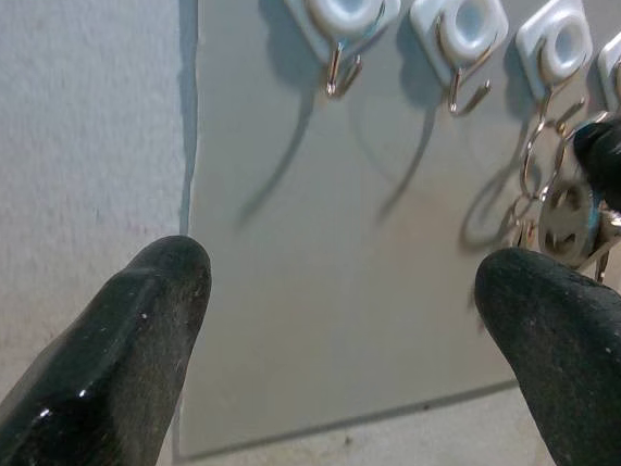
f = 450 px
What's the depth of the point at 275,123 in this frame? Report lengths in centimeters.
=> 18.2 cm or so.
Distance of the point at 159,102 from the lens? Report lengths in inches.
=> About 6.5 in from the camera.
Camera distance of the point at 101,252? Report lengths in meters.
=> Roughly 0.175 m.
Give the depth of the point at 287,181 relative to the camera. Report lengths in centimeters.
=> Roughly 19.2 cm from the viewpoint.
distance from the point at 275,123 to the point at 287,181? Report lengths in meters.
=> That's roughly 0.026 m.
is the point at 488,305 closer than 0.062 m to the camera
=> No.
